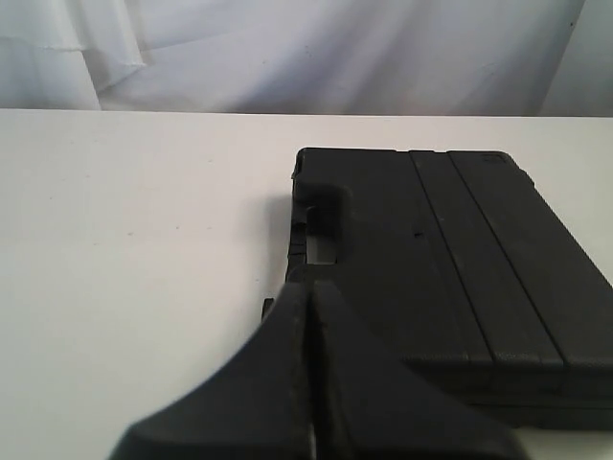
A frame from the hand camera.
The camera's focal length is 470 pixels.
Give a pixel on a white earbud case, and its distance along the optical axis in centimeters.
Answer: I'd need a view that shows the white earbud case, and this one doesn't.
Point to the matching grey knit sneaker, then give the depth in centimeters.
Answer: I can't see the matching grey knit sneaker here.
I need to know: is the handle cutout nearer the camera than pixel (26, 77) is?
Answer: yes
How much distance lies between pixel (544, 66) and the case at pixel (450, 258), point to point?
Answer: about 67.0 centimeters
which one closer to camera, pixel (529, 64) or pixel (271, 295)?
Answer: pixel (271, 295)
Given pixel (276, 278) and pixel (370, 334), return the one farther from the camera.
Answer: pixel (276, 278)
